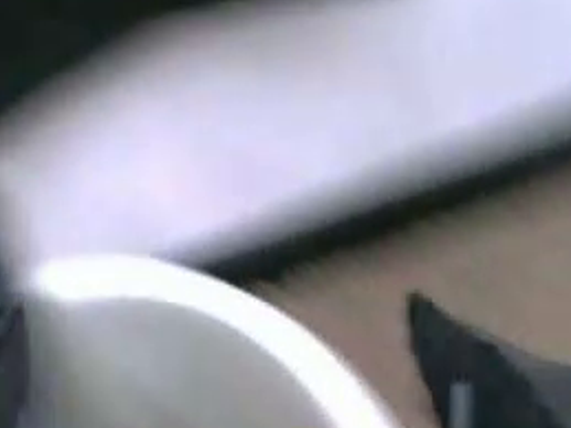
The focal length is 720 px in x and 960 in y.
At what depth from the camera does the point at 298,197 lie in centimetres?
57.5

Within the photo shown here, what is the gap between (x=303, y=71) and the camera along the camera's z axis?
1.698ft

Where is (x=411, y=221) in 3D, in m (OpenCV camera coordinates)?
(0.097, 0.007, 0.605)

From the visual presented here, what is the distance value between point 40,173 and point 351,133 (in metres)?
0.228

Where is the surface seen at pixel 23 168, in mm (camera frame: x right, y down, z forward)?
(-188, -26, 498)

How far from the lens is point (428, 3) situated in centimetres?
51.5

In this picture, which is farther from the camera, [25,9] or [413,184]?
[413,184]

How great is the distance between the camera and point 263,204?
0.568 metres

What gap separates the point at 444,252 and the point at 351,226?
71 millimetres

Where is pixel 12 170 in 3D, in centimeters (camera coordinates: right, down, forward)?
(-19.6, -2.5, 49.8)

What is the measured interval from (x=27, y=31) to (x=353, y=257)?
295mm

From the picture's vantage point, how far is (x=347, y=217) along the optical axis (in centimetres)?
59.5

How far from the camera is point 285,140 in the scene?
0.543 metres

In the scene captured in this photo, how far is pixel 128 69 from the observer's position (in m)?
0.480

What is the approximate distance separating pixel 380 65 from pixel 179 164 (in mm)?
148

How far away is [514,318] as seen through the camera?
0.539 metres

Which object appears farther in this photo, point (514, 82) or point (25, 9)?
point (514, 82)

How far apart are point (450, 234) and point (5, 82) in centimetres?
34.7

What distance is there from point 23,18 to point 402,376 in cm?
31.6

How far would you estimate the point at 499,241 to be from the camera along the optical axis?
22.83 inches
